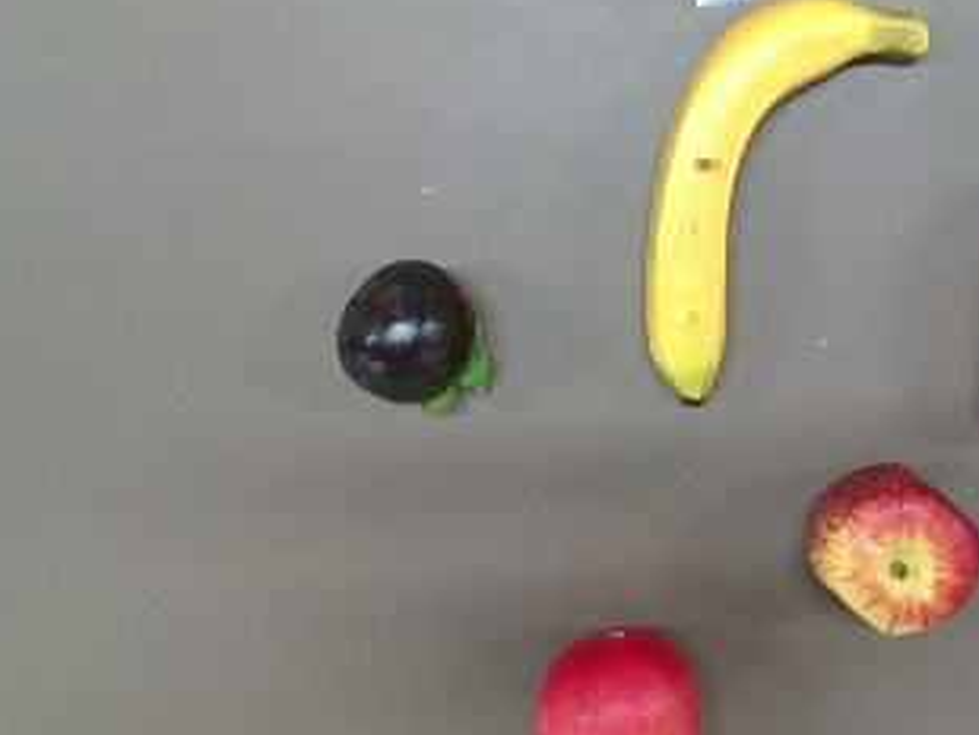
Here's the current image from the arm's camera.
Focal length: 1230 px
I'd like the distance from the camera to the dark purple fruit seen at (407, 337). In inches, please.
20.3 in
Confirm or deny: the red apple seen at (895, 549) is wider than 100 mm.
no
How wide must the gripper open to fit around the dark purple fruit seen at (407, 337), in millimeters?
61 mm
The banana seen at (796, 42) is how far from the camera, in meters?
0.499 m
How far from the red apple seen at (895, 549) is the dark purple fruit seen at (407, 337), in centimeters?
22.1 cm
